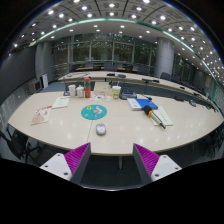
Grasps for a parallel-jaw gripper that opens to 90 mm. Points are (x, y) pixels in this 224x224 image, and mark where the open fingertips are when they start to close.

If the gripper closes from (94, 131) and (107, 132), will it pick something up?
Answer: Yes

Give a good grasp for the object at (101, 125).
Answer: [[94, 129], [107, 129]]

